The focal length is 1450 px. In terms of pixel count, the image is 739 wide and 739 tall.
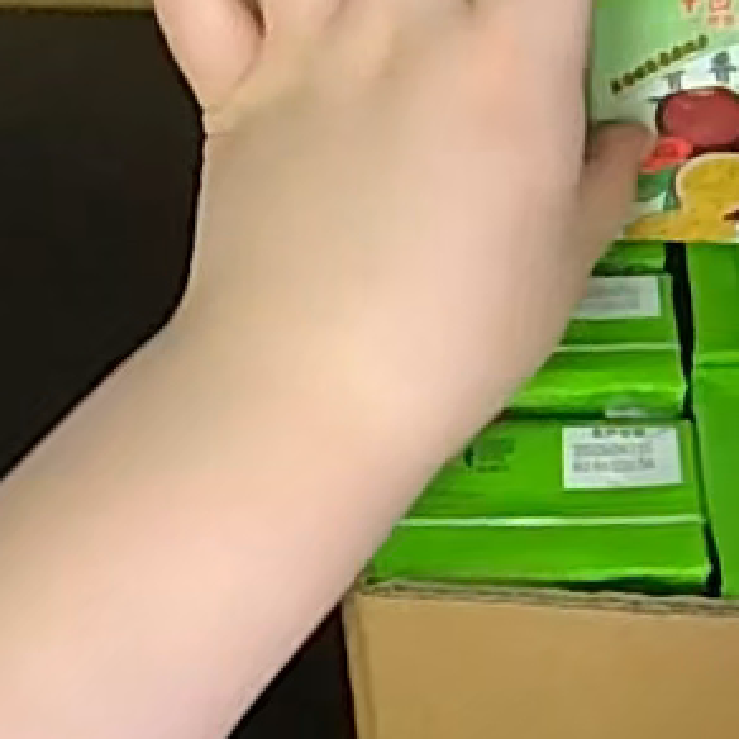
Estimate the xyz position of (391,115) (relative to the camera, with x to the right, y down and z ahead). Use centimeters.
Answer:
(0.4, -4.4, 24.7)

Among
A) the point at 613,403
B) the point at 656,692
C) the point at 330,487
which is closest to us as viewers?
the point at 330,487

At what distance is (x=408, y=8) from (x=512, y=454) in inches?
3.48

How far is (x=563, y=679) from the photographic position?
0.263m

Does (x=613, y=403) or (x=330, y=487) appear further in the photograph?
(x=613, y=403)

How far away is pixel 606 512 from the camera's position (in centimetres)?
27.3

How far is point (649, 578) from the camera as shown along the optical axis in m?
0.260

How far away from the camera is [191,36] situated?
0.266 meters

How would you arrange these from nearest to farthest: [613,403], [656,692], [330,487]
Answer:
[330,487] < [656,692] < [613,403]

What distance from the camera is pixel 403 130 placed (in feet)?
0.805

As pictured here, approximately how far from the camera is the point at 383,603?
26.0cm

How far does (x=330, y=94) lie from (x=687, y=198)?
0.347 ft

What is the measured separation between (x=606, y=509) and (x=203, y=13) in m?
0.118

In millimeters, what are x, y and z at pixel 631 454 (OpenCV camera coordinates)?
(51, 17, 281)

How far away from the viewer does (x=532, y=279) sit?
0.850 feet

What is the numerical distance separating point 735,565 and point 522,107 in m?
0.091

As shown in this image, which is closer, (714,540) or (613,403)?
(714,540)

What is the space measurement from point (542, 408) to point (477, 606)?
0.174 ft

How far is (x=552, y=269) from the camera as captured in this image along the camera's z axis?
0.263 metres

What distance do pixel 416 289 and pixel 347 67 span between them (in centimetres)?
4.4

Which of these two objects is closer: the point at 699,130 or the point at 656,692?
the point at 656,692

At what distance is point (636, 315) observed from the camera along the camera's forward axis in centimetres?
31.3

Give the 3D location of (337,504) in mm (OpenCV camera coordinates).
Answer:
(-5, 22, 238)
